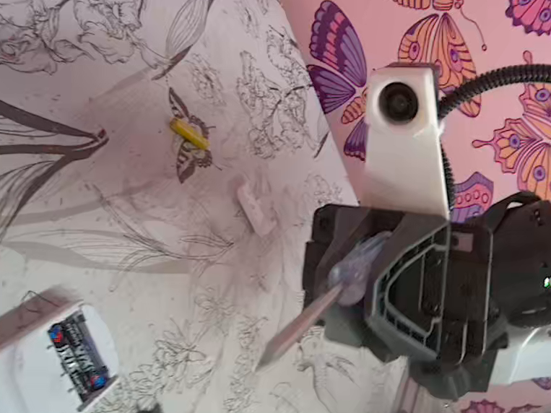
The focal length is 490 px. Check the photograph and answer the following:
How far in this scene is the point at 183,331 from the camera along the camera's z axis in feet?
1.341

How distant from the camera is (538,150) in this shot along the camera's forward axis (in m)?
0.715

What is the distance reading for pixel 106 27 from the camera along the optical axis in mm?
434

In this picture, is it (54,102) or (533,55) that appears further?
(533,55)

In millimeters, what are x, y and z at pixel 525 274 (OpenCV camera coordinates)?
(158, 40, 292)

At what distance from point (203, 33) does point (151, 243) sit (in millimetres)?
261

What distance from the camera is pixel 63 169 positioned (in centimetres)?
36.2

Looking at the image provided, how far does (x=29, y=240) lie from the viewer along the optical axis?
328mm

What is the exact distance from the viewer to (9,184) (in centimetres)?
32.8

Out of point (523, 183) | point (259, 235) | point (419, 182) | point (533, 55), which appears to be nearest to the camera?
point (419, 182)

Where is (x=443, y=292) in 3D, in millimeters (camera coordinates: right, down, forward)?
(86, 41, 243)

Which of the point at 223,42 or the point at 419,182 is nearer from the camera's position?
the point at 419,182

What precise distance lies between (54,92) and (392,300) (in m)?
0.281

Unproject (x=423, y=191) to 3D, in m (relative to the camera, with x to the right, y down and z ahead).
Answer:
(0.082, -0.008, 0.262)

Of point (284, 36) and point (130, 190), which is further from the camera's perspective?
point (284, 36)

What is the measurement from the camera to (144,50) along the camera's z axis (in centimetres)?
46.5

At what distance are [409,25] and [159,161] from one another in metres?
0.508

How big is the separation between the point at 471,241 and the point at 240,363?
266 millimetres

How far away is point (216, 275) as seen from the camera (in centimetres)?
46.1

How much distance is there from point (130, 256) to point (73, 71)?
0.138 m

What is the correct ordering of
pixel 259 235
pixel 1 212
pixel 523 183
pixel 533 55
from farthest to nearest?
1. pixel 523 183
2. pixel 533 55
3. pixel 259 235
4. pixel 1 212

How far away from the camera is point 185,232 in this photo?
0.443m

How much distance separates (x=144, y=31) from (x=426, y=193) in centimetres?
33.1
